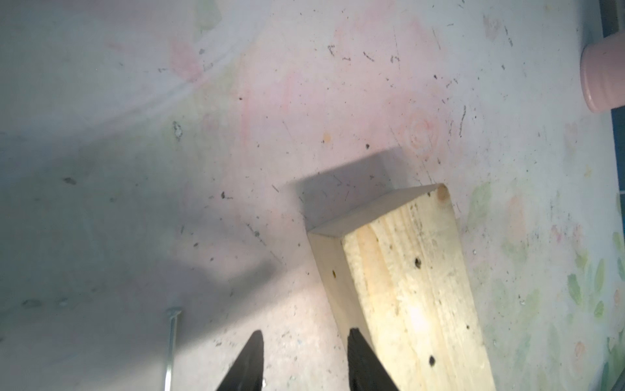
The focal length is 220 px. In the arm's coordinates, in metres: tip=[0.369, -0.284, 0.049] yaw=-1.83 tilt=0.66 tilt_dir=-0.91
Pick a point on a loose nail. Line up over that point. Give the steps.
Loose nail: pixel (171, 339)
Where the gripper would land: (281, 306)
Error right in the picture ≈ -0.054 m
Error up in the picture ≈ -0.006 m
Picture right, in the arm's axes = (cos(yaw), sin(yaw)) = (cos(-1.83), sin(-1.83)) = (-0.256, -0.967)
Picture up, in the arm's axes = (-sin(yaw), cos(yaw)) = (0.967, -0.256)
Move = error right · picture right + error up · picture up = -0.054 · (-0.256, -0.967) + (-0.006) · (0.967, -0.256) = (0.008, 0.054) m
New position = tip + move = (0.369, -0.284) + (0.008, 0.054) = (0.377, -0.230) m
Distance to move = √(0.008² + 0.054²) = 0.055 m
Already lined up (within 0.02 m)? 0.055 ≥ 0.02, so no
